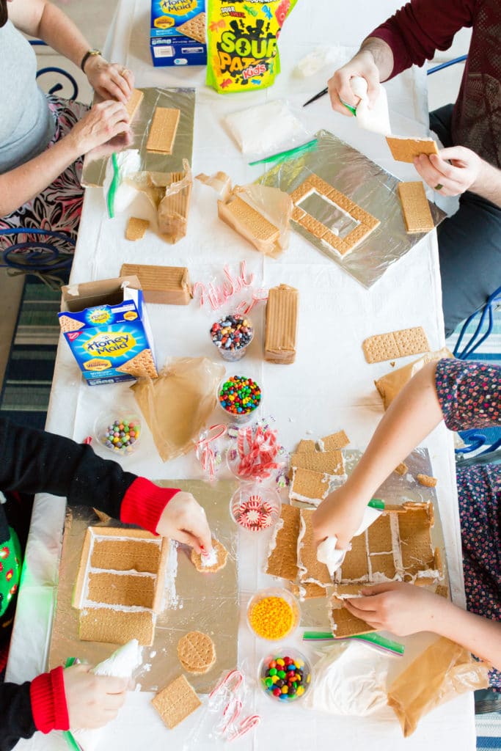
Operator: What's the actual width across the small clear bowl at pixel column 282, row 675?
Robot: 0.11 metres
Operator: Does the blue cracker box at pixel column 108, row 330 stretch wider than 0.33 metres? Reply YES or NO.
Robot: NO
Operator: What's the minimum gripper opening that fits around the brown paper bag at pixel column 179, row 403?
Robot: 0.18 metres
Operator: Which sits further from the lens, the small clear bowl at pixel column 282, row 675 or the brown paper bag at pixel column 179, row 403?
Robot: The brown paper bag
